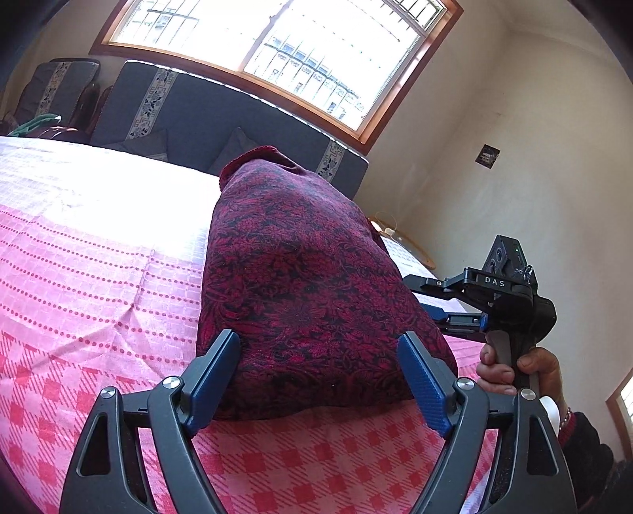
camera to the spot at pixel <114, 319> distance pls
The camera is 12.3 cm from the spot at pixel <114, 319>.
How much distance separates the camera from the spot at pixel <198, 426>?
Somewhere near 6.1 cm.
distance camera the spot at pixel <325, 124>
It's 130.0 cm away.
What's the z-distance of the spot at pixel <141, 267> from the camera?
Close to 17.2 cm.
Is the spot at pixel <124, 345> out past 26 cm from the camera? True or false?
false
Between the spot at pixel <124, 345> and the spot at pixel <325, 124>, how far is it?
151.1 cm or so.
